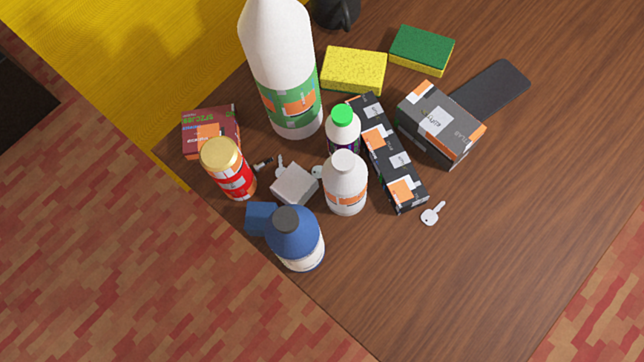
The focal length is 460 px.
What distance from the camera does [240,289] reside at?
153.6cm

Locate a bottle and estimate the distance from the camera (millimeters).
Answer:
(295,237), 544 millimeters

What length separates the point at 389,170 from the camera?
2.243 ft

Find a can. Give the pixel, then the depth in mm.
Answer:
(228, 168), 603 mm

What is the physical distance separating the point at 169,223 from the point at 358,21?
3.614 ft

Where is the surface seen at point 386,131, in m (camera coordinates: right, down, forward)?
(0.100, -0.076, 0.706)

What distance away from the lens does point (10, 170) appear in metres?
1.752

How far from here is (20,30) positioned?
82.9 centimetres

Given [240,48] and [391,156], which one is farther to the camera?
[240,48]

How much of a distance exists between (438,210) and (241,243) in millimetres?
1019

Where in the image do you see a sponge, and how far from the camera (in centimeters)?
(352, 70), 74.9 centimeters

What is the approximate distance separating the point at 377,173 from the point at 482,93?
0.223 m

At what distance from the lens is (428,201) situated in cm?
70.3

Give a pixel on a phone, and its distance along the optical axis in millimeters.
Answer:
(491, 90), 752 millimeters

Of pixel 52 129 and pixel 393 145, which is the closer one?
pixel 393 145

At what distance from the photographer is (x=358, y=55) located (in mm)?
759

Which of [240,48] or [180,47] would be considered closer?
[180,47]

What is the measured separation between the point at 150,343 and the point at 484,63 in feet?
4.324

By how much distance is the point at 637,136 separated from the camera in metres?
0.716

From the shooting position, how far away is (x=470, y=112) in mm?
741

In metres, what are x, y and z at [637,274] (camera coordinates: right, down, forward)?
(1.001, 0.297, 1.465)
